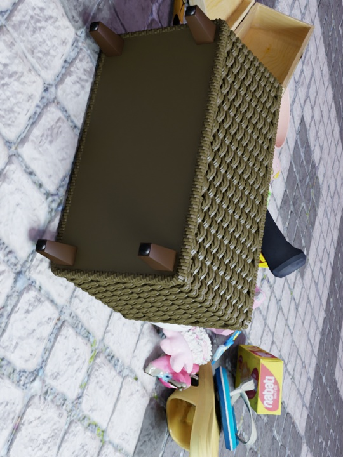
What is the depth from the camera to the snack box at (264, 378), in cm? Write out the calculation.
Edge pixels: (258, 347), (258, 414)
Physical size parallel to the image plane ≈ 12.2 cm
Apparent size = 414 − 347 = 67 px
Focal length ≈ 580 px
Distance = focal length × physical size ÷ apparent size = 580 × 12.2 ÷ 67 = 105.6 cm
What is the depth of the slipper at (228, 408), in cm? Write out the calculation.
Edge pixels: (221, 366), (232, 451)
Physical size parallel to the image plane ≈ 14.0 cm
Apparent size = √((232 − 221)² + (451 − 366)²) = 86 px
Distance = focal length × physical size ÷ apparent size = 580 × 14.0 ÷ 86 = 94.4 cm
